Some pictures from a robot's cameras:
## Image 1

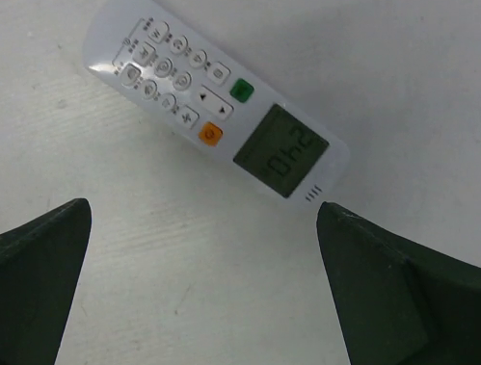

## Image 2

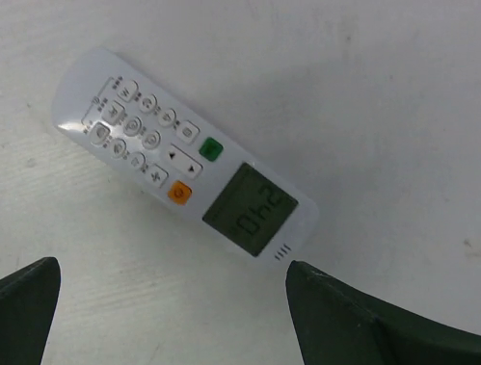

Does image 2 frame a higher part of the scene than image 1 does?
yes
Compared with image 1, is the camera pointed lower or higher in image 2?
higher
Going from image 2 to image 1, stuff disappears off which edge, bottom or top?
top
